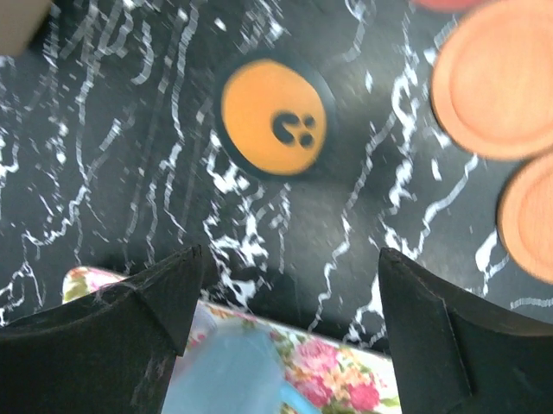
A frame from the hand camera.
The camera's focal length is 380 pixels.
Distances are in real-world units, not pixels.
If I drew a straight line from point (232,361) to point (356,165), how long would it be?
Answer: 14.8 cm
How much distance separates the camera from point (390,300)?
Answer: 12.4 cm
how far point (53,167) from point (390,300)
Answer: 28.7 cm
